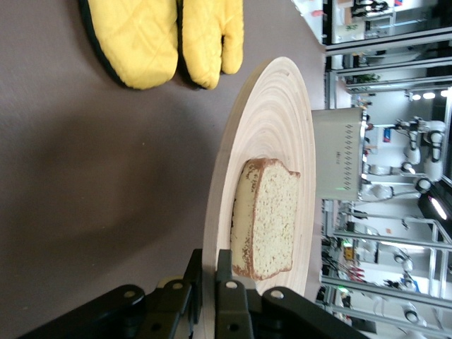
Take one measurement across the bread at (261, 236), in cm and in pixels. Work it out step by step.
True size ≈ 9.7 cm
Edge pixels: (258, 281), (269, 159)
Size in pixels = sqrt((269 - 258)^2 + (281 - 159)^2) = 122 px
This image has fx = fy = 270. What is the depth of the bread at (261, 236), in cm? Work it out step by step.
Distance from the camera = focal length * true size / size in pixels = 270 * 9.7 / 122 = 21.5 cm
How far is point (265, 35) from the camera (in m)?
0.53
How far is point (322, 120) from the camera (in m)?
0.71
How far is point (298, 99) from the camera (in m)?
0.29
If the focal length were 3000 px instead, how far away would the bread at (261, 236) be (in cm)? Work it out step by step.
Distance from the camera = focal length * true size / size in pixels = 3000 * 9.7 / 122 = 238.5 cm
